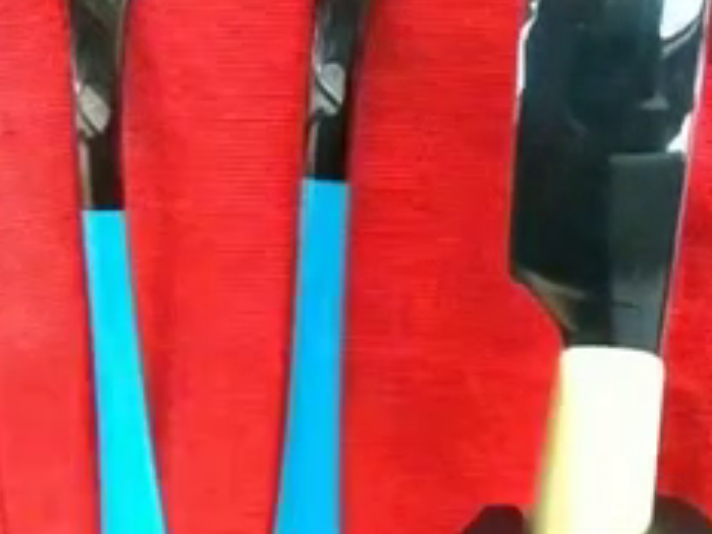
The knife at (600, 65) sits 101 mm from the camera.
Point (29, 71) sits 123 mm from the camera.
Point (456, 105) sits 112 mm from the camera.
The blue-handled spoon at (111, 312) sits 129 mm from the camera.
